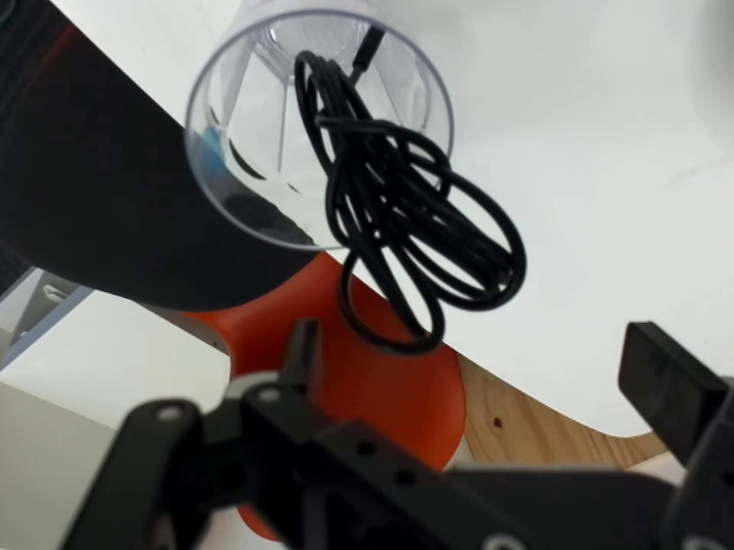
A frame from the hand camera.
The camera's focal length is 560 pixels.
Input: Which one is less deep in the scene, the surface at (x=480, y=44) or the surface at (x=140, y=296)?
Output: The surface at (x=480, y=44).
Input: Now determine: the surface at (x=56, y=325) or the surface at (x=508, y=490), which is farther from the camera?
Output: The surface at (x=56, y=325).
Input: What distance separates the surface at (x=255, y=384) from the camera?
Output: About 4.7 inches.
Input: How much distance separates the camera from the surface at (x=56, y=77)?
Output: About 24.5 inches.
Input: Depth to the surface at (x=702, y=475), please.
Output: About 3.3 inches.
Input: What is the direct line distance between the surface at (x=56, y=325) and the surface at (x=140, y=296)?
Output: About 7.0 inches.
